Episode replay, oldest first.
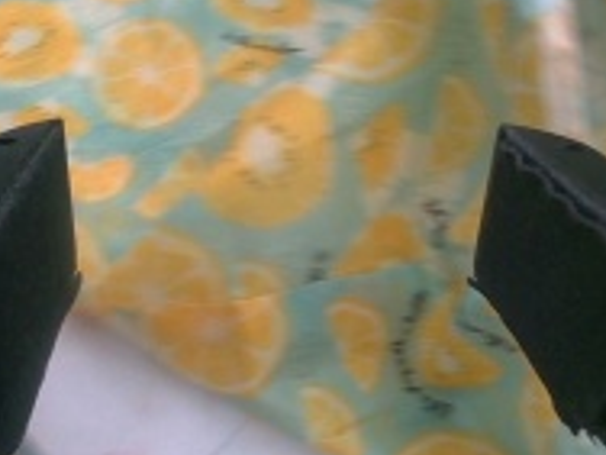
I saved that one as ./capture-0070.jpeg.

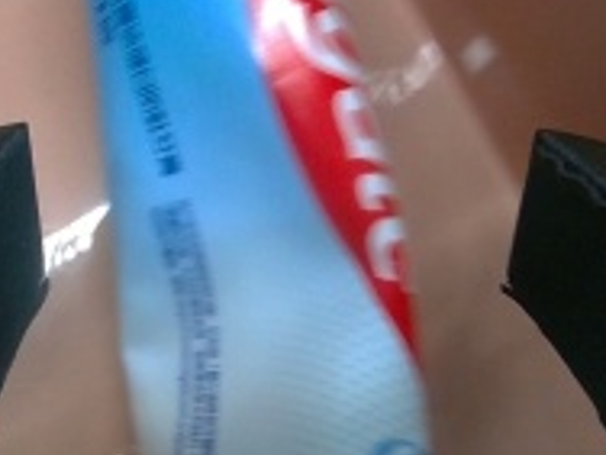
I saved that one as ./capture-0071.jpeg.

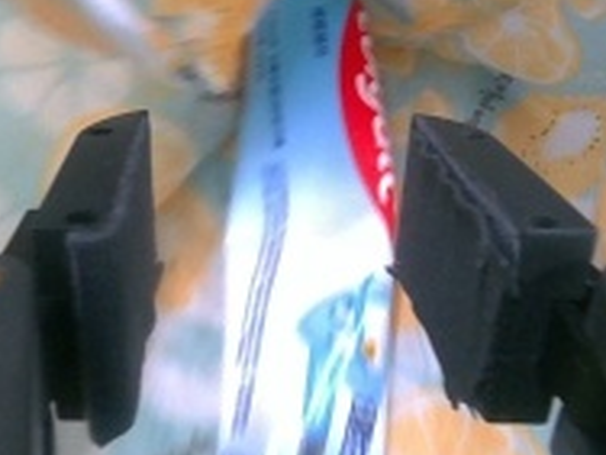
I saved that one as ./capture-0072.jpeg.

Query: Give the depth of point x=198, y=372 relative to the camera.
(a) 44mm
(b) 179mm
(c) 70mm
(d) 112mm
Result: b
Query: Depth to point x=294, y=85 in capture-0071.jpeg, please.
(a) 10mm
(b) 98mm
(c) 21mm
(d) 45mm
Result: b
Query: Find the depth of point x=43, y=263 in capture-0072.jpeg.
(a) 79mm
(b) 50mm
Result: a
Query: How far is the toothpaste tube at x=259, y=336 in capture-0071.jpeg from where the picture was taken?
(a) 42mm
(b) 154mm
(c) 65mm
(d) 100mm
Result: d
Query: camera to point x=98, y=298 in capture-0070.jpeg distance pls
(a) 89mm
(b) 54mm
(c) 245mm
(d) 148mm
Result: c
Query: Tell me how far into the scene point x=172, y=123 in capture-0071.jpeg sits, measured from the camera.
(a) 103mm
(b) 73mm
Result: a
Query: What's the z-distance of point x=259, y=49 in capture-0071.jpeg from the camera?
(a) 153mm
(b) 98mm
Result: b
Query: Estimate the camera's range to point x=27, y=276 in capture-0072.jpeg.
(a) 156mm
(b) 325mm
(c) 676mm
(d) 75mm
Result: d
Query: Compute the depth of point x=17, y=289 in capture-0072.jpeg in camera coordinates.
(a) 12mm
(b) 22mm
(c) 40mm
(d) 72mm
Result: d
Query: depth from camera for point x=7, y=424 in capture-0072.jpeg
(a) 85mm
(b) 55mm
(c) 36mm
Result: b
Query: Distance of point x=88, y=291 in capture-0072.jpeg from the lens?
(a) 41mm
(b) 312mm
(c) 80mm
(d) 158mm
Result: c
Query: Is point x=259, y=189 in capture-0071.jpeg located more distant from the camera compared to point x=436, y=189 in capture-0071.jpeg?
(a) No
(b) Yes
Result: a
